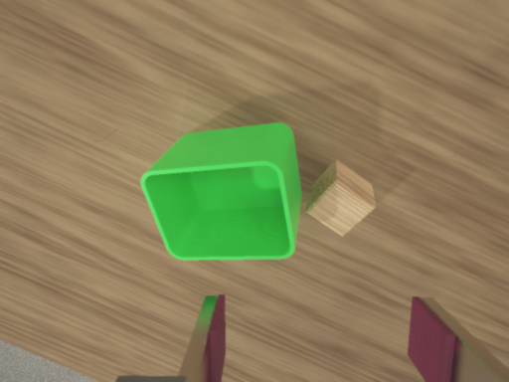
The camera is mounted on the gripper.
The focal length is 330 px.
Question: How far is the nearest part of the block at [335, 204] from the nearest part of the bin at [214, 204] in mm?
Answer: ~5 mm

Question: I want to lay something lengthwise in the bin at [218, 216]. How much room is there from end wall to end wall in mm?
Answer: ~73 mm

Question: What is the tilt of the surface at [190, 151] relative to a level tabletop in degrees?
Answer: ~90°

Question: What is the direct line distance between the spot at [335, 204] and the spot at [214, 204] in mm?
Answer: ~90 mm

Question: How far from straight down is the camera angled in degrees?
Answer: ~33°

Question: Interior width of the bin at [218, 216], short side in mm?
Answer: ~56 mm

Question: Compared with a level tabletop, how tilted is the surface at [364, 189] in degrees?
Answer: ~90°

